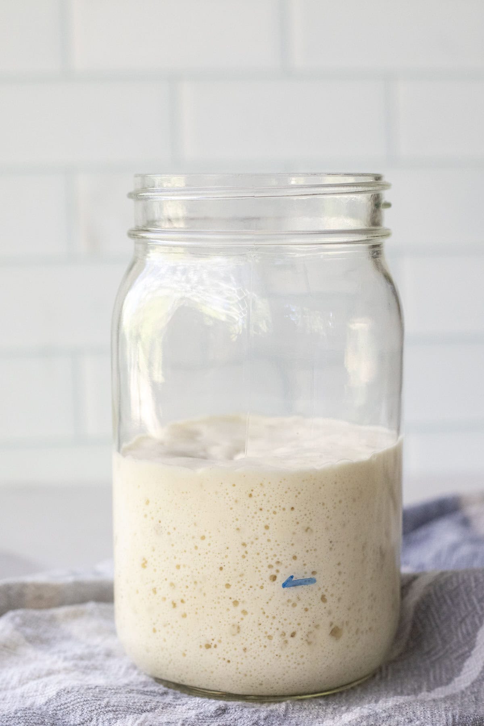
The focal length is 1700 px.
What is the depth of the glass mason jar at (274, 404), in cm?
66.8
